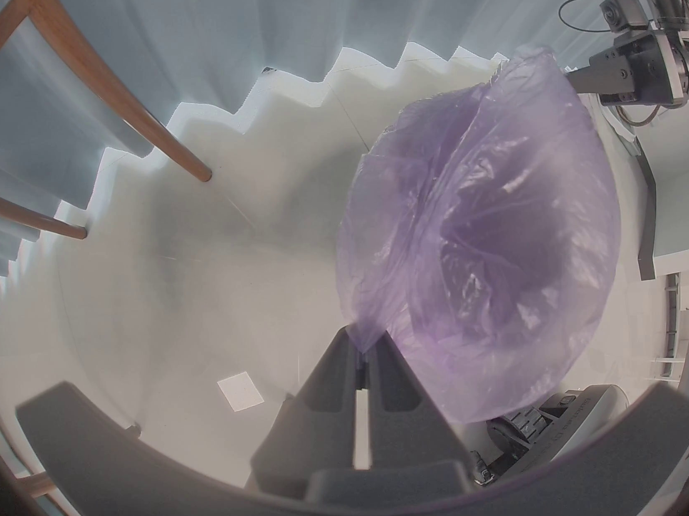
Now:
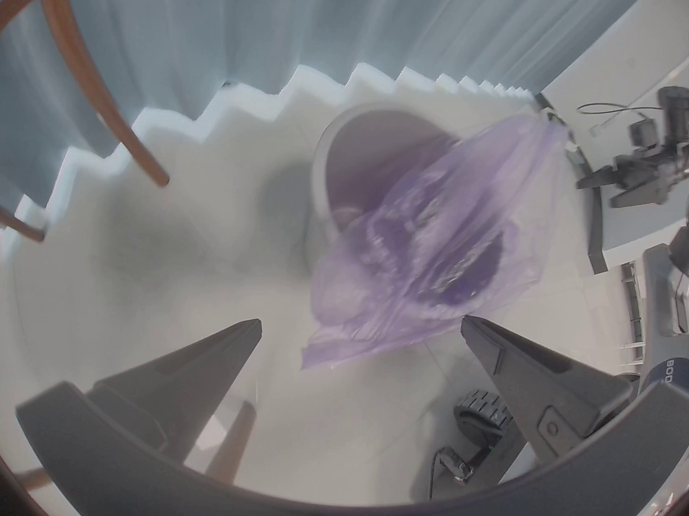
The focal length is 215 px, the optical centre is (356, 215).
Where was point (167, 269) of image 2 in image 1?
[213, 262]
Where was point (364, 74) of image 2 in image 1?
[414, 54]
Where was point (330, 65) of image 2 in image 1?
[378, 46]
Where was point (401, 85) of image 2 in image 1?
[454, 65]
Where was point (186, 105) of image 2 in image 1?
[224, 97]
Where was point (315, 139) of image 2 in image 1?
[363, 127]
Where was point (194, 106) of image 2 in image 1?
[232, 98]
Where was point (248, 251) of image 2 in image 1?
[293, 246]
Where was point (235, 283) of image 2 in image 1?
[280, 278]
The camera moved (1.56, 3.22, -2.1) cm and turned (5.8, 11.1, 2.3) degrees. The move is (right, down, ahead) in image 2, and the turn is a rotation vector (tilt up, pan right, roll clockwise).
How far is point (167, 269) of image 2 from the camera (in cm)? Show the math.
Match in image 1: (213, 262)
Lens distortion: too large to triangulate
Depth by eye ≈ 28.9 cm
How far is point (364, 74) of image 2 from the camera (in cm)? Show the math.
Match in image 1: (414, 54)
Lens distortion: too large to triangulate
Depth by eye ≈ 64.0 cm
